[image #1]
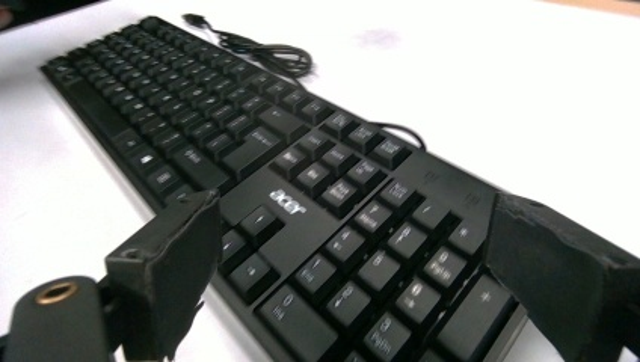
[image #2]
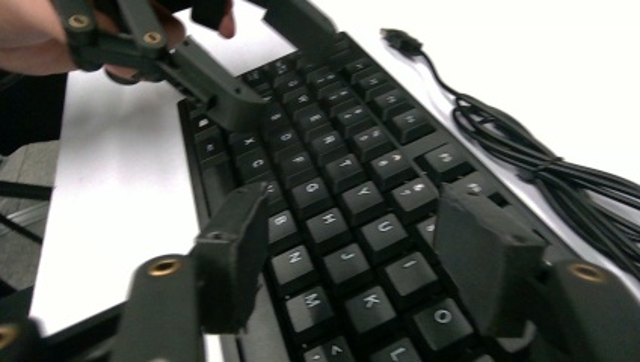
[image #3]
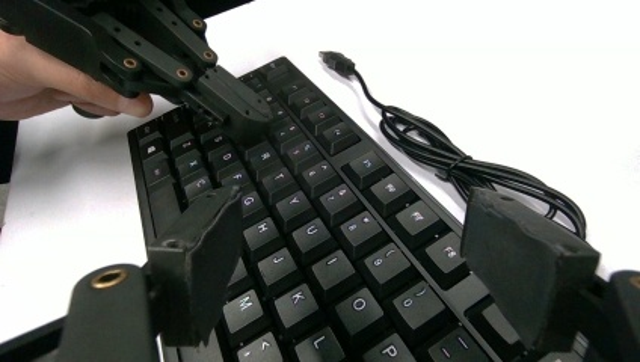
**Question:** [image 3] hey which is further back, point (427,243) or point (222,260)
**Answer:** point (427,243)

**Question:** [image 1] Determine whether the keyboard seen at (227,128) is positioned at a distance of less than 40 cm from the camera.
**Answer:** Yes.

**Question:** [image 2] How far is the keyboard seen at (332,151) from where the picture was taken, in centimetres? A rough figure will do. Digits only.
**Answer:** 16

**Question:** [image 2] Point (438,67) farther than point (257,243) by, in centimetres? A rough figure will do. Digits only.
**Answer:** 14

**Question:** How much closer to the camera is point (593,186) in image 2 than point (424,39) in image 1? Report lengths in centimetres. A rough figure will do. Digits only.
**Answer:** 17

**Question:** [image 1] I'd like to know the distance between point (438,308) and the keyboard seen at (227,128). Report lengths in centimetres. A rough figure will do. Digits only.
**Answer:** 16

